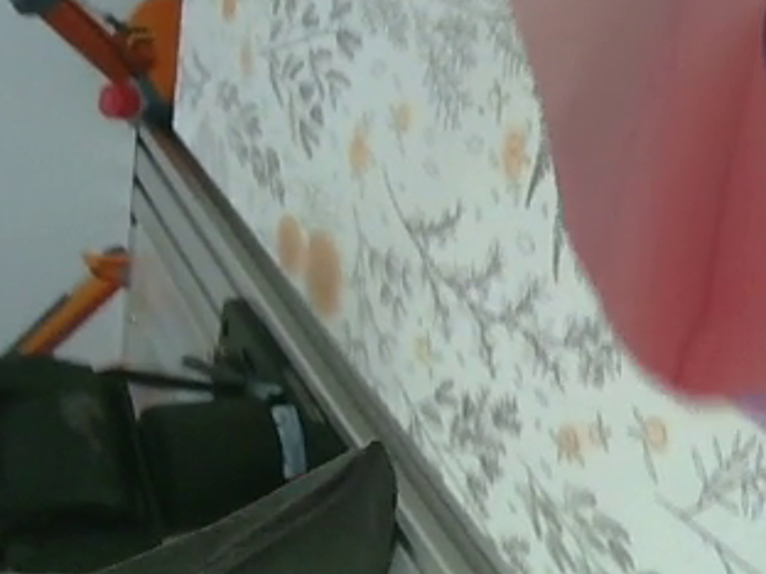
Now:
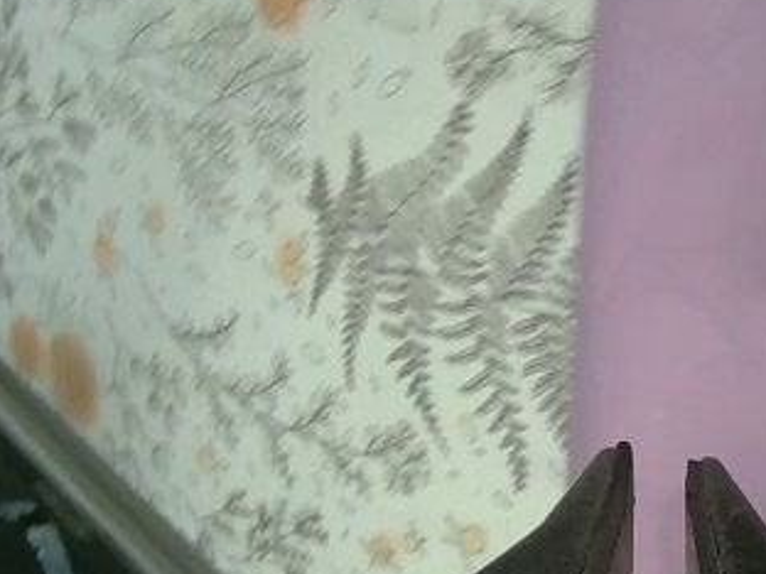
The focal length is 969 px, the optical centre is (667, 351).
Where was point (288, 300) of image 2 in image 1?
[508, 191]
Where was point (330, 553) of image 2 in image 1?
[521, 443]
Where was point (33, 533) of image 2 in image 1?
[276, 411]
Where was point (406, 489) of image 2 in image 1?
[597, 380]
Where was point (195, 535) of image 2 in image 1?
[407, 423]
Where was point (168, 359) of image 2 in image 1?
[400, 252]
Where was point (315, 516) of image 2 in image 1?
[512, 405]
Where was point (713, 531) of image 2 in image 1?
on the gripper
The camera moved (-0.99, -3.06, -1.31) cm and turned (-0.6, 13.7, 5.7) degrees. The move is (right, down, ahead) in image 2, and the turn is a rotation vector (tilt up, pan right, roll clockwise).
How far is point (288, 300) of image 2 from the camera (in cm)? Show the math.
In image 1: (508, 191)
Lens distortion: small
Corrected for the turn = (508, 191) rotated by (0.6, -13.7, -5.7) degrees = (238, 198)
Shift in y = 198 − 300 = -102 px
Pixels from centre = 198 − 351 = -153 px
Depth = (focal length × move down − pixels from centre × move ahead) ÷ shift = (969 × (-3.06) − (-153) × (-1.31)) ÷ (-102) = (-2965.14 − 200.43) ÷ (-102) = -3165.57 ÷ (-102) = 31.0 cm
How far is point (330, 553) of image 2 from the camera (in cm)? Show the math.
In image 1: (521, 443)
Lens distortion: small
Corrected for the turn = (521, 443) rotated by (0.6, -13.7, -5.7) degrees = (281, 466)
Shift in y = 466 − 553 = -87 px
Pixels from centre = 466 − 351 = 115 px
Depth = (focal length × move down − pixels from centre × move ahead) ÷ shift = (969 × (-3.06) − 115 × (-1.31)) ÷ (-87) = (-2965.14 − (-150.65)) ÷ (-87) = -2814.49 ÷ (-87) = 32.4 cm
